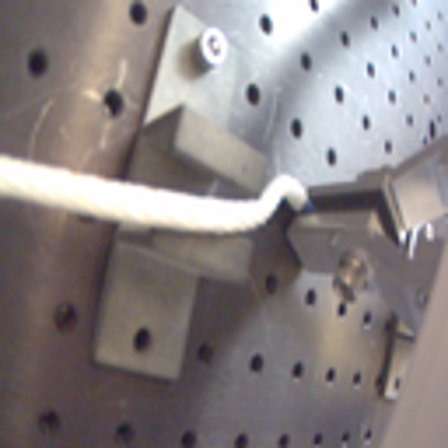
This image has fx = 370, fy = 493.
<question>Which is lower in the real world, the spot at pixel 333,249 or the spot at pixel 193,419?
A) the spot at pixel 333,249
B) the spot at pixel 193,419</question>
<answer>B)</answer>
